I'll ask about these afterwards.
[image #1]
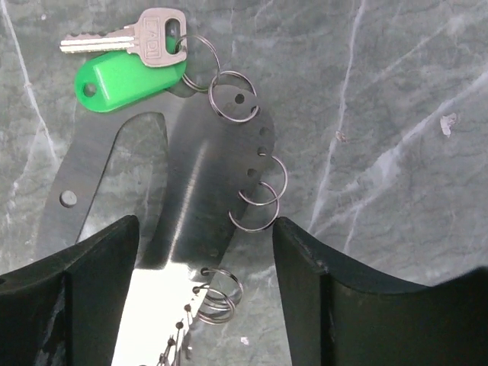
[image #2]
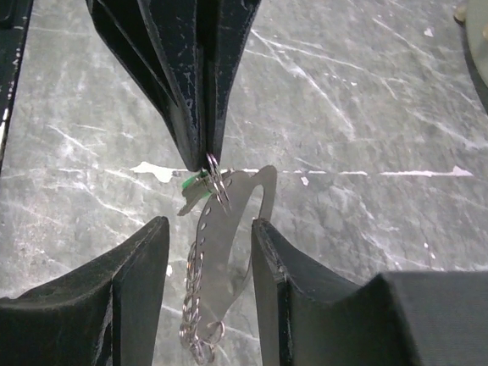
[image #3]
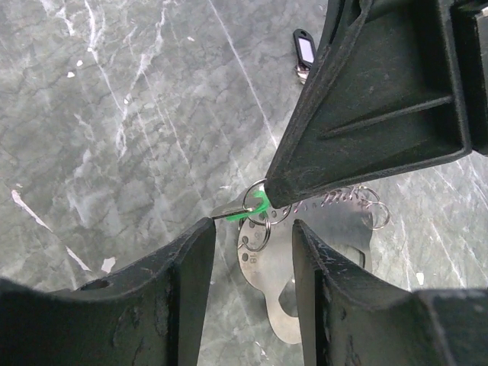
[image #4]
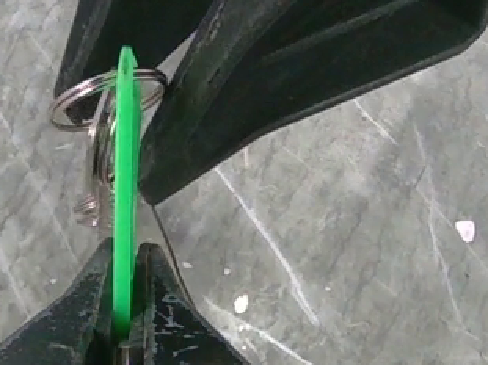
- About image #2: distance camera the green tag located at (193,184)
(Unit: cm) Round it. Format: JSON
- {"estimate_cm": 18}
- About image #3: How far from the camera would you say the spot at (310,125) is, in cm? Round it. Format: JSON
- {"estimate_cm": 13}
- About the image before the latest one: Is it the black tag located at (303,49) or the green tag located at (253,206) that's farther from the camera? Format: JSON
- {"estimate": "black tag"}
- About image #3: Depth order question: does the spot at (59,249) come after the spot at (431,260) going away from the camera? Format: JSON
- {"estimate": false}
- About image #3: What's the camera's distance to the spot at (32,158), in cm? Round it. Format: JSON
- {"estimate_cm": 19}
